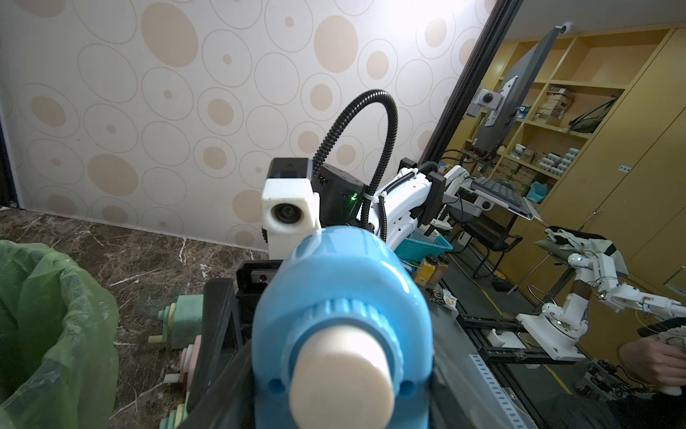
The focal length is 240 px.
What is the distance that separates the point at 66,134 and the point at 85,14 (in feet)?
0.816

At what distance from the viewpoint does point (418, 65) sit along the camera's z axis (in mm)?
617

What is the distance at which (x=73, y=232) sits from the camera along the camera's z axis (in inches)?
21.30

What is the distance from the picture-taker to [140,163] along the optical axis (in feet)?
1.997

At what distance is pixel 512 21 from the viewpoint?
586mm

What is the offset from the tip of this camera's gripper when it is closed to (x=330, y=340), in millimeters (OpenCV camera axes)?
(-3, -20, -34)

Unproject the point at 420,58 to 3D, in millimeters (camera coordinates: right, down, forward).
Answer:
(204, -371, 611)

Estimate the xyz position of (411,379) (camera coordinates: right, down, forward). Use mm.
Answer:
(21, 46, 71)

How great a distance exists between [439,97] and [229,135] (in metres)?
0.574

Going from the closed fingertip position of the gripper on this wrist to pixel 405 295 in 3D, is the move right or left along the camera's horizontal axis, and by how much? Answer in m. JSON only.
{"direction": "right", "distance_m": 0.019}

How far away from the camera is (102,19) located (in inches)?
18.67

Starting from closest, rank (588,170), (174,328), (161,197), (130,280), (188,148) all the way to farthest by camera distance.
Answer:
(174,328), (130,280), (188,148), (161,197), (588,170)

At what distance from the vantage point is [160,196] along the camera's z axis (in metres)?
0.655

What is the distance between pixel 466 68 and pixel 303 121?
45.3 centimetres

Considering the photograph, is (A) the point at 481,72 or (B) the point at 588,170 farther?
(B) the point at 588,170

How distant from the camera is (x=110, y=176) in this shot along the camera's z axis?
2.001 ft

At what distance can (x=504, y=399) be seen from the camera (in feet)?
1.910

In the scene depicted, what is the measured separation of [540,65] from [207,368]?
2.285ft

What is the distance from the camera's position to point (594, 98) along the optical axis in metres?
2.844

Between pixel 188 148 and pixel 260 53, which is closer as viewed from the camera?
pixel 260 53

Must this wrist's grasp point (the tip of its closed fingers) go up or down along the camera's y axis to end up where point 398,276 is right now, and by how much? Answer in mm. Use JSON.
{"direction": "up", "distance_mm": 32}

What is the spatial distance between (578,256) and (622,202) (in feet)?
8.403

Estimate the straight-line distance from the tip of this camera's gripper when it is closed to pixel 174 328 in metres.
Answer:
0.428

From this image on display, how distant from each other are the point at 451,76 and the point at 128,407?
0.906m

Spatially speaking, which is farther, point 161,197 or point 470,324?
point 470,324

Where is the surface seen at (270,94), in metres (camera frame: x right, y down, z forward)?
(-0.171, -0.274, 0.588)

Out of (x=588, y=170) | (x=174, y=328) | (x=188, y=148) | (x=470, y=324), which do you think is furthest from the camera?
(x=588, y=170)
